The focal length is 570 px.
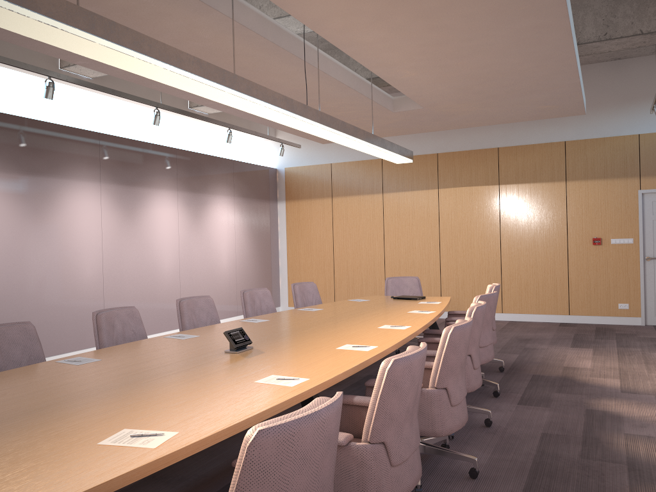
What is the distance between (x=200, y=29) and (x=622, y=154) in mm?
7445

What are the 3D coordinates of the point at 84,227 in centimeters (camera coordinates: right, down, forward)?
(-323, -24, 753)

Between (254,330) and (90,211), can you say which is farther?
(90,211)

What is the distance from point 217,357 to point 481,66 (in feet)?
12.4

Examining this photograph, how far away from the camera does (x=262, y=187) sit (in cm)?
1147

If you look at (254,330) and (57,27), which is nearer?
(57,27)

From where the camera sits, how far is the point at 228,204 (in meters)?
10.4

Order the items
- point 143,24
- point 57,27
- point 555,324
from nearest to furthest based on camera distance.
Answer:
point 57,27
point 143,24
point 555,324

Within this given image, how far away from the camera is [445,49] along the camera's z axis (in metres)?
4.92

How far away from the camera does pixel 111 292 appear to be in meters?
7.91

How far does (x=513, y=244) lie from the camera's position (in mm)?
9878

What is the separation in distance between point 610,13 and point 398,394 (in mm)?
6242

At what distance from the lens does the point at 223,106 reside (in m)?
6.75

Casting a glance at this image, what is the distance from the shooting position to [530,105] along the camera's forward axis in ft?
23.3

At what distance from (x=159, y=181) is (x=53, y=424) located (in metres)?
6.94

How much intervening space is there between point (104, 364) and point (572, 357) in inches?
215

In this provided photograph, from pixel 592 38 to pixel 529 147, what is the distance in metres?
3.06

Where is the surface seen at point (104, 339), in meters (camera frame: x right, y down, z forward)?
(-1.74, 0.73, 4.41)

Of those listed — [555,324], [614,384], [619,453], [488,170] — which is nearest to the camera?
[619,453]

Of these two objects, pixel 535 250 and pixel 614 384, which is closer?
pixel 614 384

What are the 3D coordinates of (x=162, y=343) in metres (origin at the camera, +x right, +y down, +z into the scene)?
(-1.20, 0.70, 4.11)

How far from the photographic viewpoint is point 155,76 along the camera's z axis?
3178 mm

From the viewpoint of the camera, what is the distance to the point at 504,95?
6.59 meters
